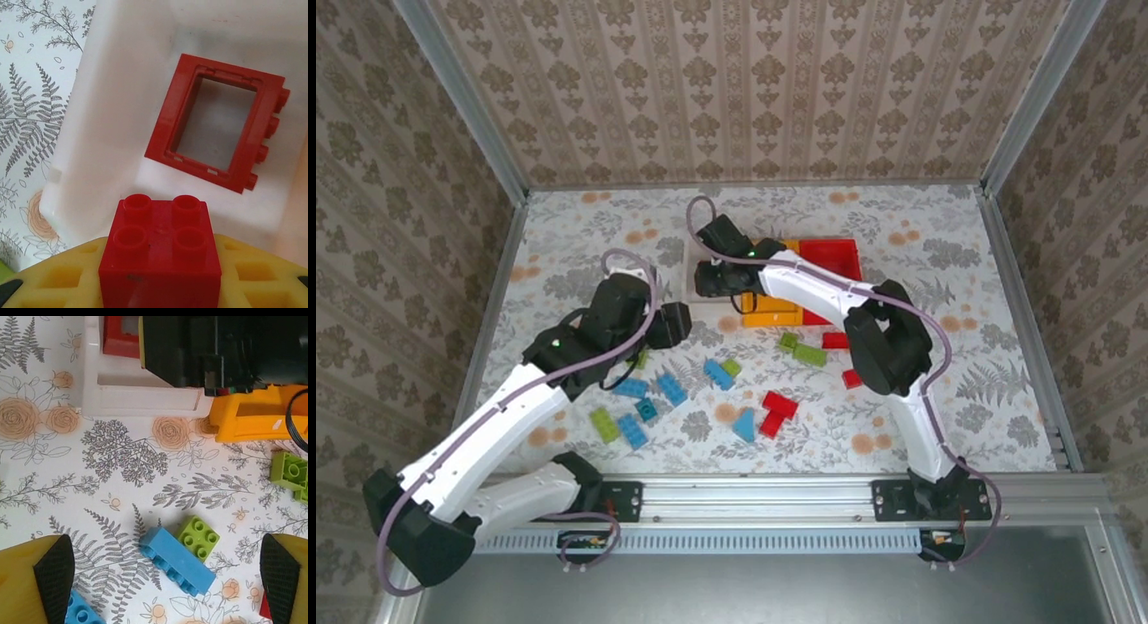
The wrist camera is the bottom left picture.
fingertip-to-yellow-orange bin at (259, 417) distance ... 0.247 meters.
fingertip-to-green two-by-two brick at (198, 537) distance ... 0.208 meters.
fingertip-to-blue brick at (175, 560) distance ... 0.187 meters.
